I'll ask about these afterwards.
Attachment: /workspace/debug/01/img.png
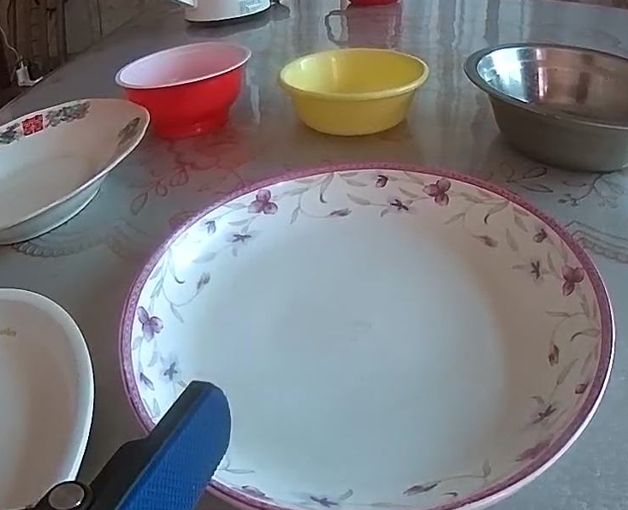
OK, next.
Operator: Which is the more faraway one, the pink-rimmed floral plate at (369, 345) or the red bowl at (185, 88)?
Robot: red bowl
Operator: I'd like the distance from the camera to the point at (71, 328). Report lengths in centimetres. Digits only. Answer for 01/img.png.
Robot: 21
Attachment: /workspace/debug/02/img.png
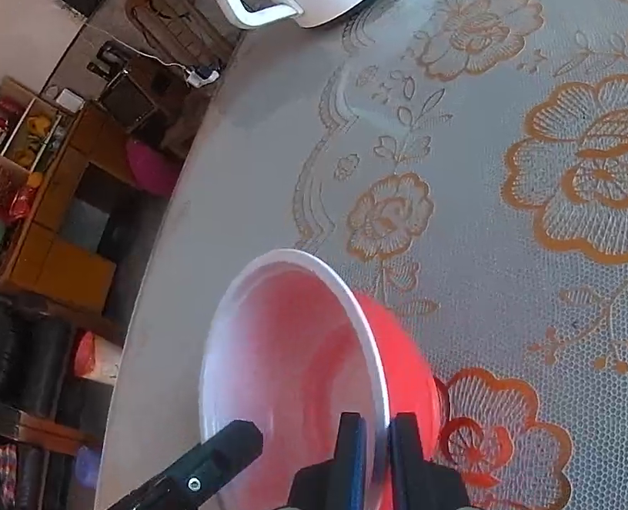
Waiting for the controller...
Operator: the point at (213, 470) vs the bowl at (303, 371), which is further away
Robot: bowl at (303, 371)
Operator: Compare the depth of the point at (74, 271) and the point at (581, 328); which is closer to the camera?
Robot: point at (581, 328)
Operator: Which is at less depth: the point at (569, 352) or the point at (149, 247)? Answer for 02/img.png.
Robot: point at (569, 352)
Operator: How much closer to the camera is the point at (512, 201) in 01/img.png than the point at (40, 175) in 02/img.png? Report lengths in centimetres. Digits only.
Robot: 220
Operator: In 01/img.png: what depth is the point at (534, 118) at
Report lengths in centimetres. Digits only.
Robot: 30
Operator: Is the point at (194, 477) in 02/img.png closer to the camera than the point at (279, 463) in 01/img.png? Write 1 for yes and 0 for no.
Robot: 1
